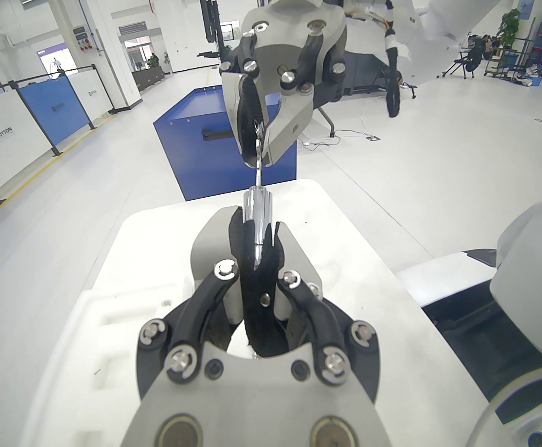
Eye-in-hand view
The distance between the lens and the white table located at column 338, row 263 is 15.8 inches.
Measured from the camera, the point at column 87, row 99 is 157.3 inches away.
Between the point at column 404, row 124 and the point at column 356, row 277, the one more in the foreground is the point at column 356, row 277.
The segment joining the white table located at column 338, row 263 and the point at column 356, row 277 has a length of 1.7 inches.
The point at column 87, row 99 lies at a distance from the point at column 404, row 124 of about 231.3 inches.
